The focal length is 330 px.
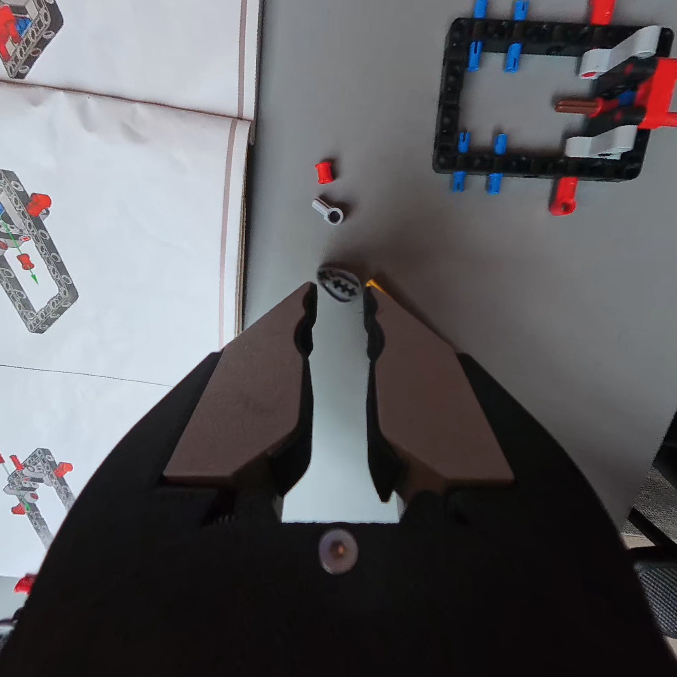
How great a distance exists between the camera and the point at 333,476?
0.194 m

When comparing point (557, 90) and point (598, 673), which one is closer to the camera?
point (598, 673)

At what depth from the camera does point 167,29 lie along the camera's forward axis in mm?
126

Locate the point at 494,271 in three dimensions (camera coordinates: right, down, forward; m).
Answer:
(0.077, -0.034, 0.161)

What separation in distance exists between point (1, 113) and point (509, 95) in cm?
20.9

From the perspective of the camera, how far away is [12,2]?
0.399ft

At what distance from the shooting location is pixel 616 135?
0.122 m

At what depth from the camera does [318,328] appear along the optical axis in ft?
0.552

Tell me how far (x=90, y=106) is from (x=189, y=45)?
4.7 cm

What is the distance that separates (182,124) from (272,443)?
134 mm

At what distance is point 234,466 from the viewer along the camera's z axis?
0.067 metres

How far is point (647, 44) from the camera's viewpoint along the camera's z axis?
11.2cm

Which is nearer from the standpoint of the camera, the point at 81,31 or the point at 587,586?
the point at 587,586

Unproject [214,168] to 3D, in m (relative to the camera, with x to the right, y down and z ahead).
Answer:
(-0.052, -0.071, 0.135)

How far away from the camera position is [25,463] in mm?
186

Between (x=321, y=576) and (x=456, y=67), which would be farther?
(x=456, y=67)

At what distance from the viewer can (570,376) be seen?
0.178 meters

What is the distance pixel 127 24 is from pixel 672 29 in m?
0.224

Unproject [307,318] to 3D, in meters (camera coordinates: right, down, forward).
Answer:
(-0.010, -0.007, 0.110)

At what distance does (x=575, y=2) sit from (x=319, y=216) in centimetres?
13.6

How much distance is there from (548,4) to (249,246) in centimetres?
16.2
